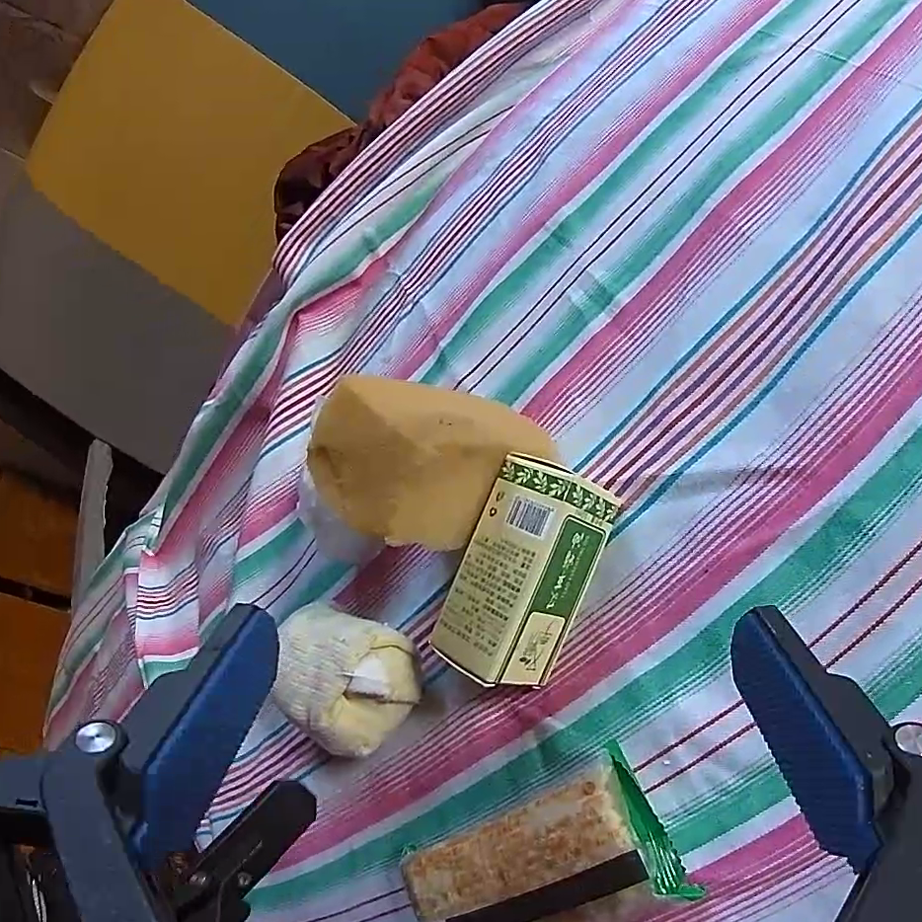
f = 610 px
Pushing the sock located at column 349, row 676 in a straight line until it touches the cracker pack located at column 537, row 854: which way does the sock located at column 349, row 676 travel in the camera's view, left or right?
right
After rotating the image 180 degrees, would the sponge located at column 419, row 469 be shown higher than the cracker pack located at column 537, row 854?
no
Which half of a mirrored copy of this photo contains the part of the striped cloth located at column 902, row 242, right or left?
left
